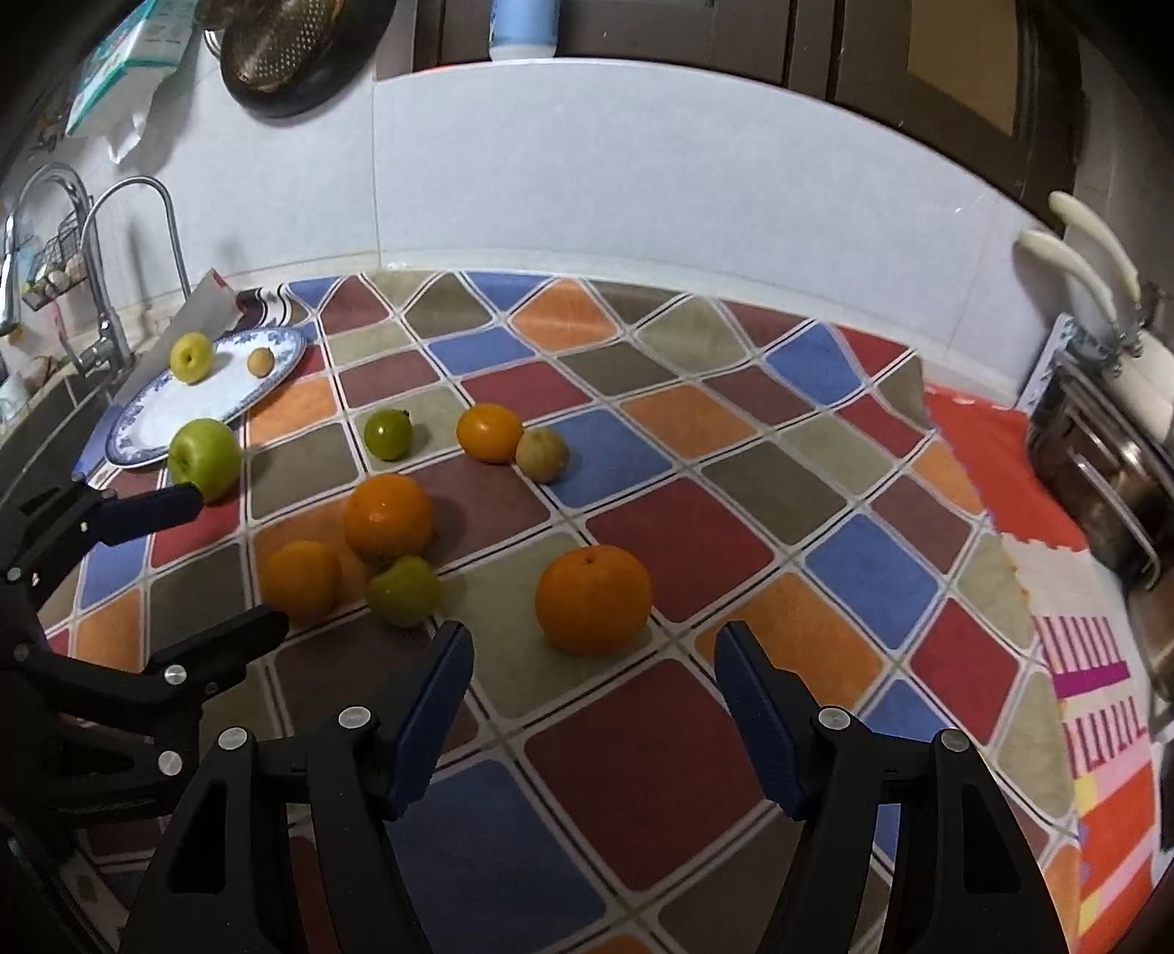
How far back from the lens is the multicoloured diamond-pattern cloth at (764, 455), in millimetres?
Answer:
260 mm
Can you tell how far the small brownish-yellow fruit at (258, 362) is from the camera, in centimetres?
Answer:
28.3 cm
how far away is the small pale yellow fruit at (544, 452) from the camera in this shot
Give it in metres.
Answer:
0.213 m
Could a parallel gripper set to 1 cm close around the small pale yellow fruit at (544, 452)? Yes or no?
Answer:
no
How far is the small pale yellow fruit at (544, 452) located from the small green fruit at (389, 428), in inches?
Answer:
3.4 in
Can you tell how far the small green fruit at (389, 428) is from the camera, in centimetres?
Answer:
22.1 cm
